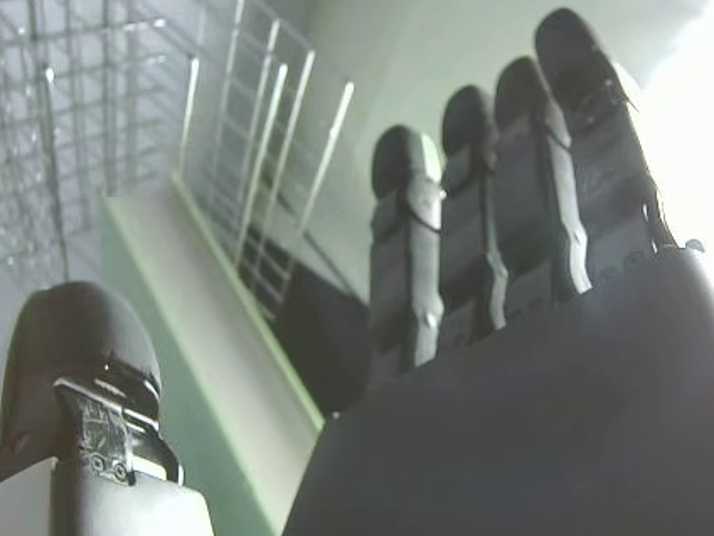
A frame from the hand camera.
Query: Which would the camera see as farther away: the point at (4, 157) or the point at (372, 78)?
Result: the point at (372, 78)
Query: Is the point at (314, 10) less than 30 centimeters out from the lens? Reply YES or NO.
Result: NO
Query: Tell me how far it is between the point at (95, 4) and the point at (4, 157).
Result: 10.8 centimeters
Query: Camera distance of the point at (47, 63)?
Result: 33.2 centimeters
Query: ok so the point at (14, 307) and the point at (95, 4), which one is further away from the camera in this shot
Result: the point at (14, 307)
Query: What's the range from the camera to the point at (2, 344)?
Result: 48.7 centimeters
